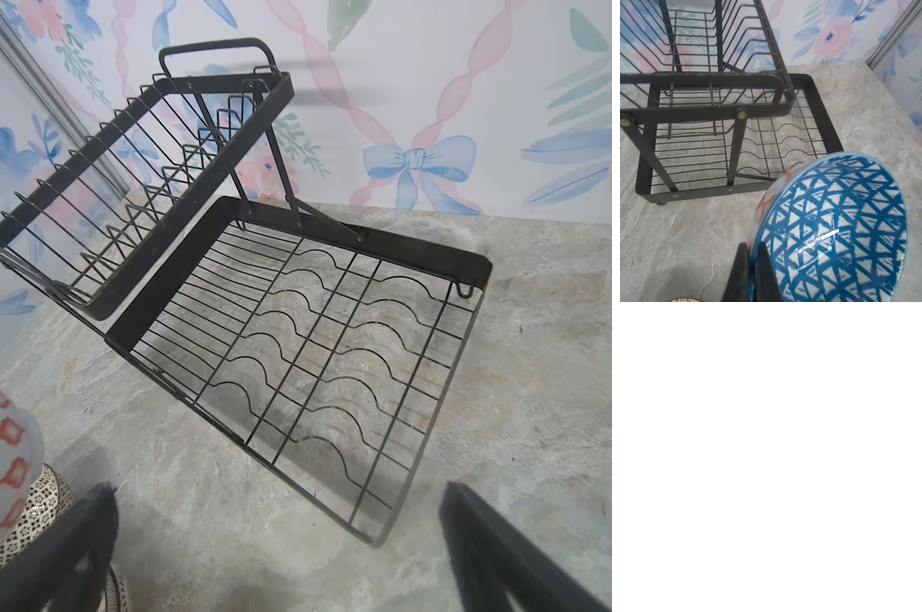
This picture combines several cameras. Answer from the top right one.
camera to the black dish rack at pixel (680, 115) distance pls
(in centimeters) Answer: ~13.9 cm
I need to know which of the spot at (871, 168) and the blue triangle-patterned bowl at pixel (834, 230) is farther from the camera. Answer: the blue triangle-patterned bowl at pixel (834, 230)
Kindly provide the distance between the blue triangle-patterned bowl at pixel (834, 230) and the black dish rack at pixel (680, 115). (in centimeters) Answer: ~16.0 cm
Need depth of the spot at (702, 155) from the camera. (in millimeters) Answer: ~375 mm
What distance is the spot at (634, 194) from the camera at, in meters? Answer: ~0.305 m
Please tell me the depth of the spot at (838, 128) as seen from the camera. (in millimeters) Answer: ~522 mm
